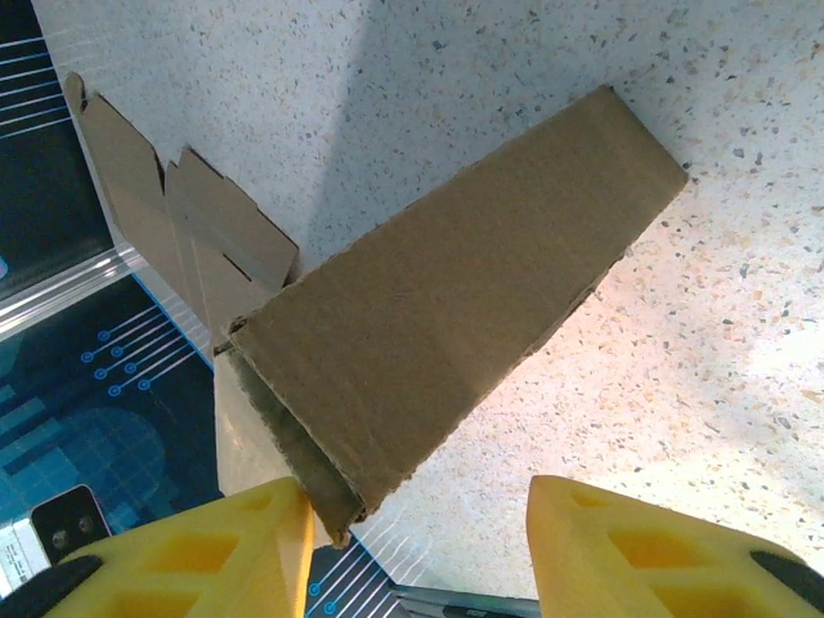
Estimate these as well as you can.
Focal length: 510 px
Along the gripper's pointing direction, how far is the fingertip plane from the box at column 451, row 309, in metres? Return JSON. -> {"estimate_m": 0.024}
